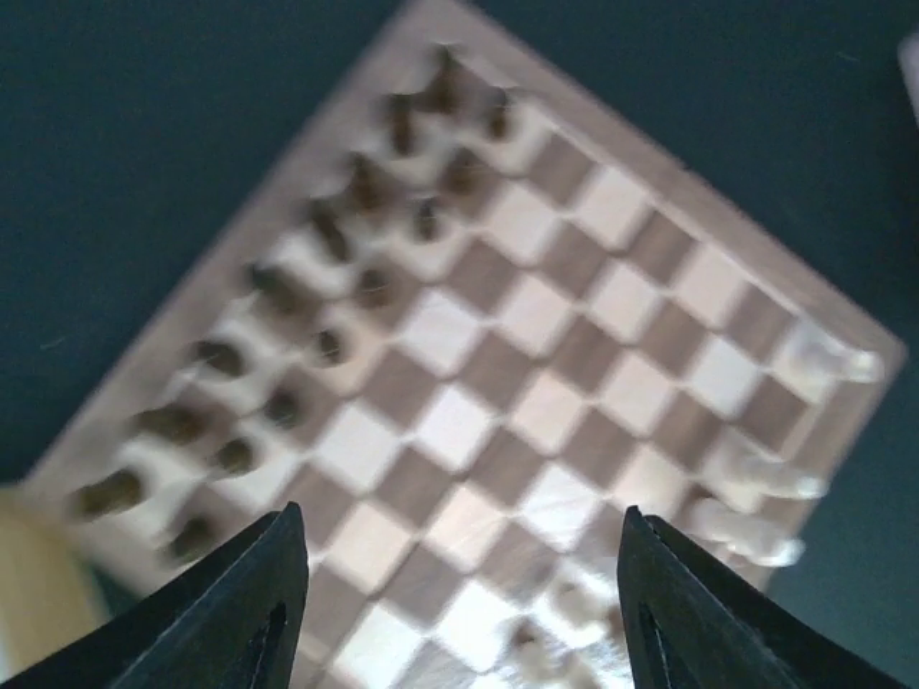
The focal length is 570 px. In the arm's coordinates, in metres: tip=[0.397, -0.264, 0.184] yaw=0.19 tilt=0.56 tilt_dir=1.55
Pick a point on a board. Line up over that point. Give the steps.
Board: at (486, 338)
Going straight down, the gripper lands at: (424, 459)
Gap right in the picture ≈ 0.026 m
Gap up in the picture ≈ 0.052 m
Picture right, in the arm's axes = (cos(yaw), sin(yaw)) = (cos(0.19), sin(0.19)) = (0.982, 0.189)
Picture up, in the arm's axes = (-sin(yaw), cos(yaw)) = (-0.189, 0.982)
Move = gap right * picture right + gap up * picture up = 0.026 * (0.982, 0.189) + 0.052 * (-0.189, 0.982) = (0.016, 0.056) m
Target = tip + move = (0.397, -0.264) + (0.016, 0.056) = (0.413, -0.208) m
Length of the move = sqrt(0.016^2 + 0.056^2) = 0.058 m
Lined up before moving (within 0.02 m)? 0.058 >= 0.02, so no
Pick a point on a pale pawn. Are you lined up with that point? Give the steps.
Pale pawn: at (751, 537)
Going straight down, the gripper lands at: (424, 459)
Gap right in the picture ≈ 0.121 m
Gap up in the picture ≈ -0.026 m
Picture right, in the arm's axes = (cos(yaw), sin(yaw)) = (cos(0.19), sin(0.19)) = (0.982, 0.189)
Picture up, in the arm's axes = (-sin(yaw), cos(yaw)) = (-0.189, 0.982)
Move = gap right * picture right + gap up * picture up = 0.121 * (0.982, 0.189) + (-0.026) * (-0.189, 0.982) = (0.124, -0.003) m
Target = tip + move = (0.397, -0.264) + (0.124, -0.003) = (0.521, -0.267) m
Length of the move = sqrt(0.124^2 + (-0.003)^2) = 0.124 m
Lined up (within 0.02 m)? 0.124 >= 0.02, so no
